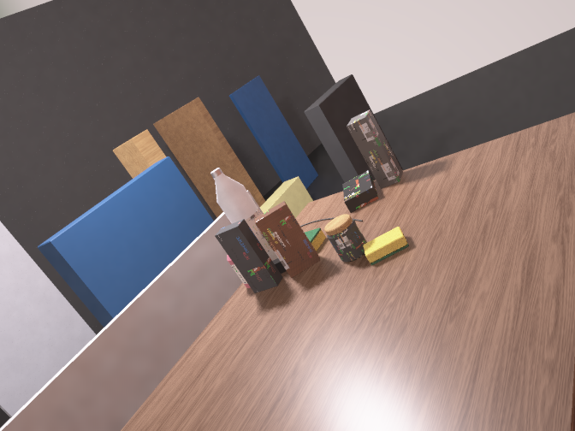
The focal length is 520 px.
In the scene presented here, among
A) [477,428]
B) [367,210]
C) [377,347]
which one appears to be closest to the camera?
[477,428]

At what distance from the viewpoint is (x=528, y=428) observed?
599 mm

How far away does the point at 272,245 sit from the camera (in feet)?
4.363

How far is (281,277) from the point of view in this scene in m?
1.387

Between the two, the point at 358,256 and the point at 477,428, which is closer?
the point at 477,428

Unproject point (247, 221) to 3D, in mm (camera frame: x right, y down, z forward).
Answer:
(-111, 18, 1478)

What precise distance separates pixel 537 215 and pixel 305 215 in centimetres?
87.1

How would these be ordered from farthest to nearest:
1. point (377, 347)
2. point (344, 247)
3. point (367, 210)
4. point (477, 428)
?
point (367, 210) → point (344, 247) → point (377, 347) → point (477, 428)

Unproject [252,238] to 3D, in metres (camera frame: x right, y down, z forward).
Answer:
(-0.088, 0.058, 1.344)

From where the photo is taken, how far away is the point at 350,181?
1.656 metres

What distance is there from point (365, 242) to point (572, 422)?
707 millimetres

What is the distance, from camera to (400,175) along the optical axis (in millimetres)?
1559

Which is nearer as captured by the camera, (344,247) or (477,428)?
(477,428)

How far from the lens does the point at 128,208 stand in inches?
95.33

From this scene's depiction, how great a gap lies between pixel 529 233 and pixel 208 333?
810 mm

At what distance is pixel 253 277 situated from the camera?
4.520 ft

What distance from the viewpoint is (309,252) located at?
1346 mm

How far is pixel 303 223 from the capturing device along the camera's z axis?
168.4 centimetres

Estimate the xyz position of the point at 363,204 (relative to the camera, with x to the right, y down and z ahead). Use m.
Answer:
(0.221, -0.031, 1.519)

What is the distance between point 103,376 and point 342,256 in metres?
0.702

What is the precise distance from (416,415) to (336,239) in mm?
557

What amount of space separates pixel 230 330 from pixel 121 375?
365 mm
